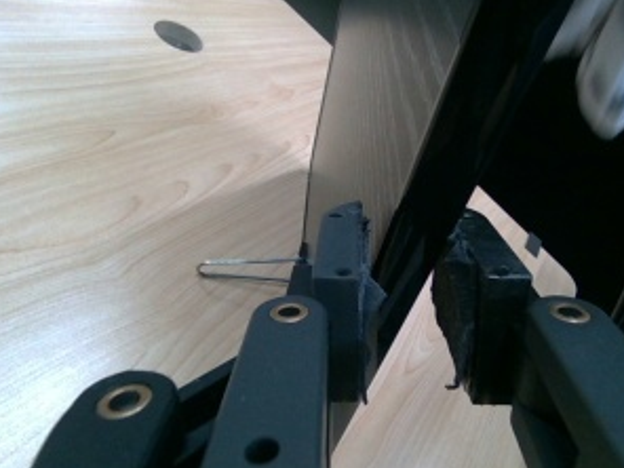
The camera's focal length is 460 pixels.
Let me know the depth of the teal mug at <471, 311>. The camera can't see the teal mug from here.
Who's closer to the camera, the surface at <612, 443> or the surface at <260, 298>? the surface at <612, 443>
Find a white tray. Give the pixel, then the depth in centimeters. I don't see any white tray in this image.
